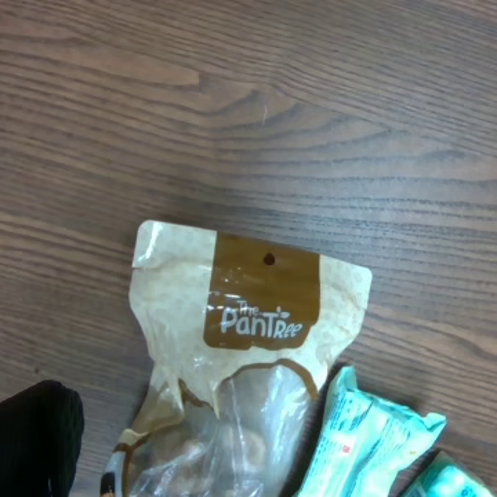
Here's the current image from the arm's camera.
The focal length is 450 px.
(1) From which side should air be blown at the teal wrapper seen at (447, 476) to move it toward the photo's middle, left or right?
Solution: right
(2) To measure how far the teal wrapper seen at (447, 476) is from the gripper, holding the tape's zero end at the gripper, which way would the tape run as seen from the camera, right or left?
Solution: right
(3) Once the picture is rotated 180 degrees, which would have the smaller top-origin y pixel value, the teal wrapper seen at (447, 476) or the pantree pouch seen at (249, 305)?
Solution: the teal wrapper
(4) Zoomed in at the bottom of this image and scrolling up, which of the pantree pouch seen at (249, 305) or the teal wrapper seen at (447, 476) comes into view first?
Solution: the teal wrapper
